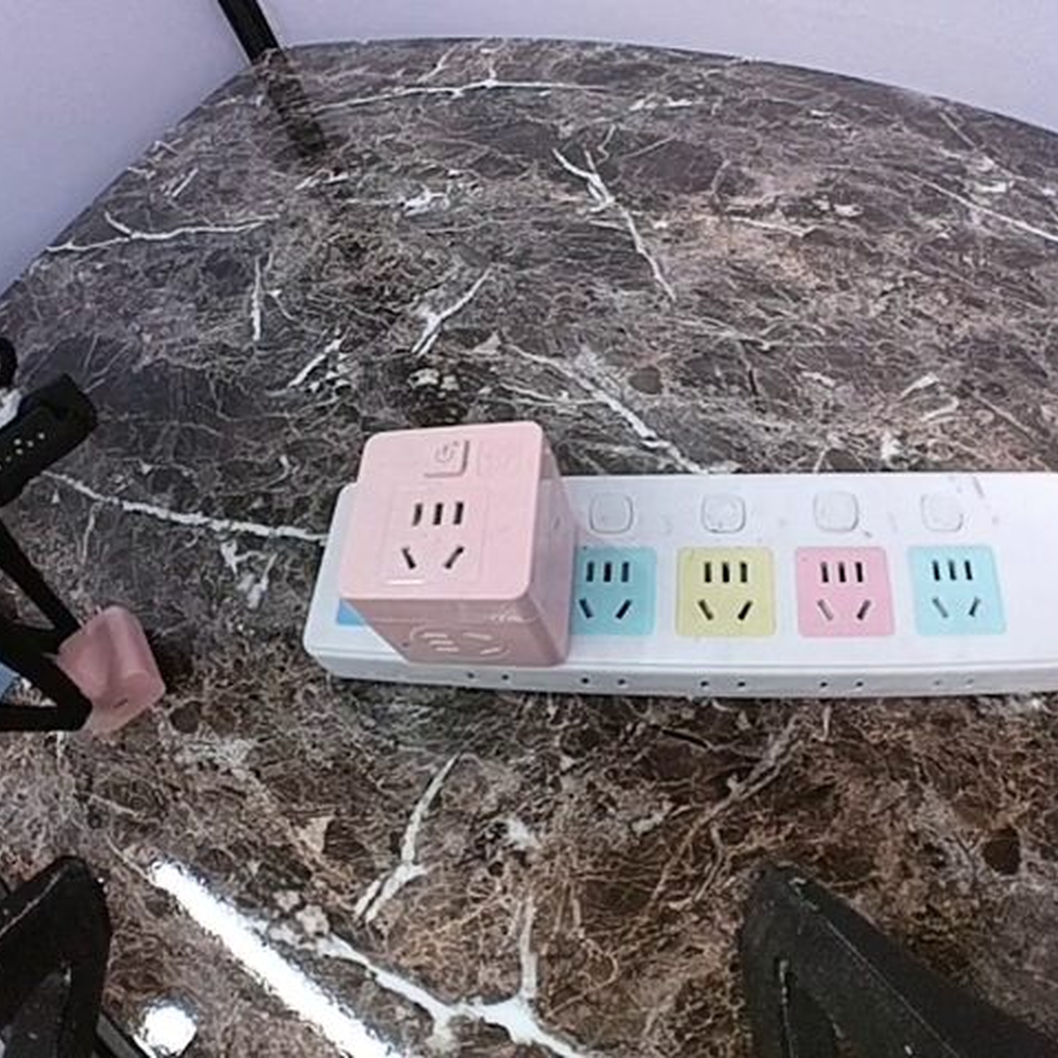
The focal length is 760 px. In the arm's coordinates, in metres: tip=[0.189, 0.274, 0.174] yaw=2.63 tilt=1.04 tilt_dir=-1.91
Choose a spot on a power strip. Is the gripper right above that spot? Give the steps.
Power strip: at (737, 585)
Where the gripper would land: (572, 935)
Offset right in the image ≈ 0.069 m
Offset up in the image ≈ 0.108 m
Image right, in the arm's axes = (cos(yaw), sin(yaw)) = (cos(2.63), sin(2.63)) = (-0.872, 0.490)
Image up, in the arm's axes = (-sin(yaw), cos(yaw)) = (-0.490, -0.872)
Move = offset right × image right + offset up × image up = 0.069 × (-0.872, 0.490) + 0.108 × (-0.490, -0.872) = (-0.113, -0.060) m
Goal = tip + move = (0.189, 0.274) + (-0.113, -0.060) = (0.076, 0.214) m
Distance to move = √((-0.113)² + (-0.060)²) = 0.128 m
Lined up (within 0.02 m)? 0.128 ≥ 0.02, so no
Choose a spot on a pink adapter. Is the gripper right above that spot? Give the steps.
Pink adapter: at (457, 560)
Where the gripper would land: (572, 935)
Offset right in the image ≈ -0.014 m
Offset up in the image ≈ 0.101 m
Image right, in the arm's axes = (cos(yaw), sin(yaw)) = (cos(2.63), sin(2.63)) = (-0.872, 0.490)
Image up, in the arm's axes = (-sin(yaw), cos(yaw)) = (-0.490, -0.872)
Move = offset right × image right + offset up × image up = -0.014 × (-0.872, 0.490) + 0.101 × (-0.490, -0.872) = (-0.037, -0.095) m
Goal = tip + move = (0.189, 0.274) + (-0.037, -0.095) = (0.152, 0.179) m
Distance to move = √((-0.037)² + (-0.095)²) = 0.102 m
Lined up (within 0.02 m)? 0.102 ≥ 0.02, so no
